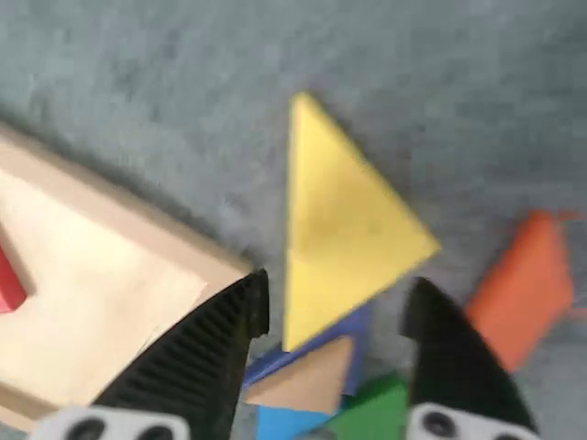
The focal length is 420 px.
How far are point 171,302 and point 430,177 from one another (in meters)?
0.11

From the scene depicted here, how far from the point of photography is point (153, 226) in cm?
13.9

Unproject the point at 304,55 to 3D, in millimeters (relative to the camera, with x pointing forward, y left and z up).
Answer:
(129, -5, 49)

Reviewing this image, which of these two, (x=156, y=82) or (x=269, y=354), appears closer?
(x=156, y=82)

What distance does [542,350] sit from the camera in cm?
17.0

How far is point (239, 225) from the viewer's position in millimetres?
150

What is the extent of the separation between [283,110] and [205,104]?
25mm

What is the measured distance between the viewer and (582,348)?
16.9 centimetres

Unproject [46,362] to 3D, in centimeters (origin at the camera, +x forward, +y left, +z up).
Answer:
(17.3, 10.1, -6.1)

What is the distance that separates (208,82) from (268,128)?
0.02m

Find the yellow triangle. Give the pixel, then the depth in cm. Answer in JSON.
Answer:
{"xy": [344, 219], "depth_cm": 14.2}

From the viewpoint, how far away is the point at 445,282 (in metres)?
0.16

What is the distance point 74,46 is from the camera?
0.13m

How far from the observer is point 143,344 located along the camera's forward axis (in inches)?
6.63

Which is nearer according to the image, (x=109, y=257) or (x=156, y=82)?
(x=156, y=82)

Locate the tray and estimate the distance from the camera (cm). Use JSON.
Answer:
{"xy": [138, 218], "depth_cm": 13.8}

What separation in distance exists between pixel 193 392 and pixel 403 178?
3.82 inches

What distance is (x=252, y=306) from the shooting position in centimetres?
11.1

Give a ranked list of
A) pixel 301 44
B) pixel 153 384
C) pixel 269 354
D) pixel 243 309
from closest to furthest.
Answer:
pixel 153 384
pixel 243 309
pixel 301 44
pixel 269 354
